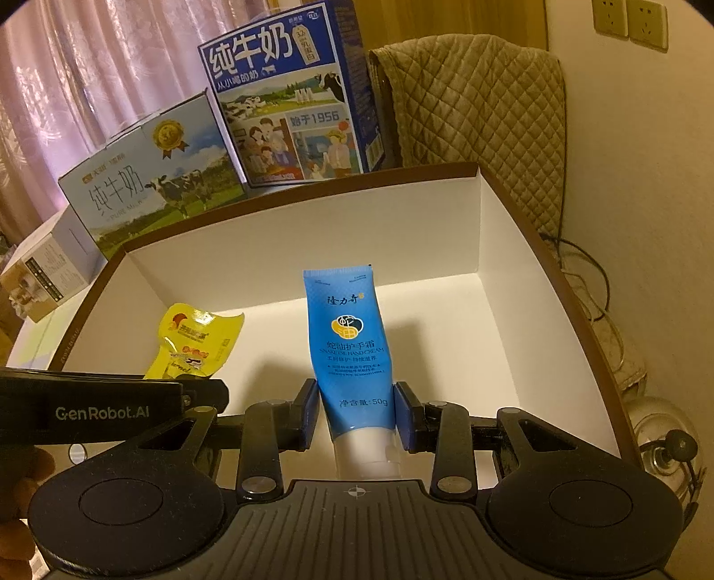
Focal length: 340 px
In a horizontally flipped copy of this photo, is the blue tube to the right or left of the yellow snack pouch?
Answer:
Left.
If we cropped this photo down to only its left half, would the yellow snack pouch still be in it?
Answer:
Yes.
